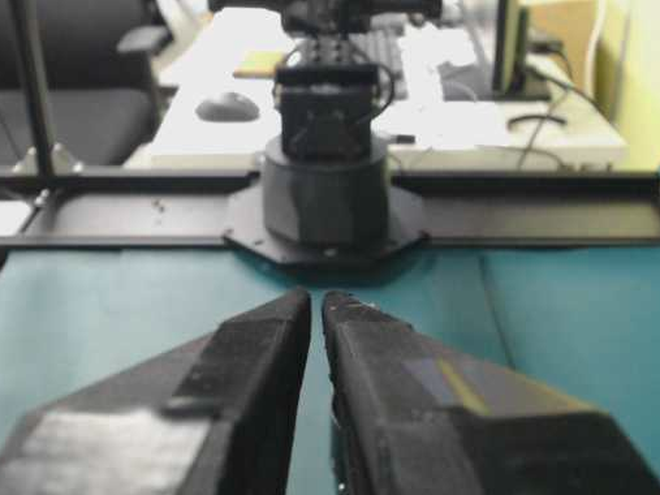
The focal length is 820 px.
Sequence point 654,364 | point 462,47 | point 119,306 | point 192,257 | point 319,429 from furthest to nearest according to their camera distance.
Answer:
point 462,47 → point 192,257 → point 119,306 → point 654,364 → point 319,429

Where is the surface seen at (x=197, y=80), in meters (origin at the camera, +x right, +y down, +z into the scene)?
(-0.253, -0.319, 1.584)

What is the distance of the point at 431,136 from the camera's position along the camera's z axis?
125.0 cm

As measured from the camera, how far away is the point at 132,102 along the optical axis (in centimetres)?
225.8

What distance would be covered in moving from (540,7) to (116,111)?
1125mm

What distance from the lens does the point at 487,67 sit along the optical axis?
4.746 feet

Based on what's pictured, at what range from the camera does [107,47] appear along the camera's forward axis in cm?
231.1

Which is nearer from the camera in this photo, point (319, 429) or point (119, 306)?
point (319, 429)

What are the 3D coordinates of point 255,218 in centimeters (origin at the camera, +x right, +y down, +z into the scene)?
(-8.2, -3.2, 91.0)

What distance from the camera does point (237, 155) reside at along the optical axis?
1.192 m

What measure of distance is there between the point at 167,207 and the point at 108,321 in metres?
0.276

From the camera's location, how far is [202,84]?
1.552 m

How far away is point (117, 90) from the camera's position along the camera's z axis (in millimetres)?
2341

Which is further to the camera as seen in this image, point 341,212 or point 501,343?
point 341,212

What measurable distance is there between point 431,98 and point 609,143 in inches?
13.58

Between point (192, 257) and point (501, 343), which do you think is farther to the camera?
point (192, 257)

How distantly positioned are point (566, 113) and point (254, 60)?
666 mm

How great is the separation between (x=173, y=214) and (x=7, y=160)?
108.4 cm

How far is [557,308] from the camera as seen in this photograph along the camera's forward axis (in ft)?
2.459

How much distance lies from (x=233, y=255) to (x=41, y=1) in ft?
5.563

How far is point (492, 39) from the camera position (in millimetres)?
1389

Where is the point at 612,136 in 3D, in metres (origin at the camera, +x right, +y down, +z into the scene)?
(0.441, -0.175, 1.271)

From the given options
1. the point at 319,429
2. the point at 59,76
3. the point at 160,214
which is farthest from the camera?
the point at 59,76
